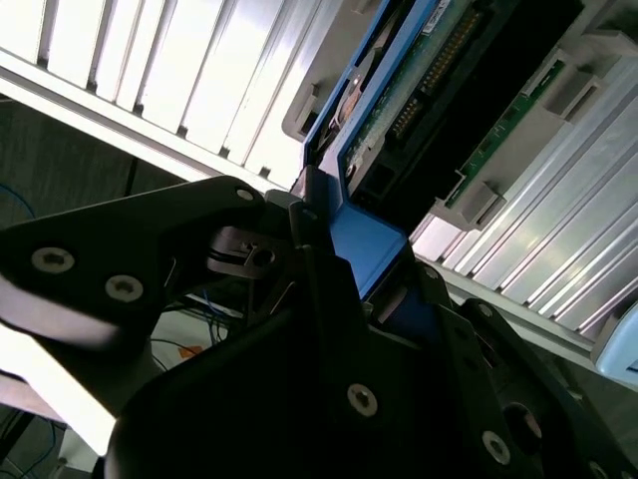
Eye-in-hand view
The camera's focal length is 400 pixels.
The real-world distance between pixel (597, 460) and the ribbed metal table seen at (150, 70) is approximately 356 millimetres.
The depth of pixel (319, 68) is 308 millimetres.
The camera is separated from pixel (96, 14) by 298 millimetres.
The actual distance between pixel (582, 370) and pixel (132, 286) is close to 1995 millimetres.
The ribbed metal table seen at (150, 70) lies at roughly 318 millimetres from the camera.
With pixel (132, 286) set to zero depth, pixel (150, 108) sits at 264 millimetres.
Measured point to point, pixel (96, 14) and pixel (319, 68) are 175 millimetres apart.
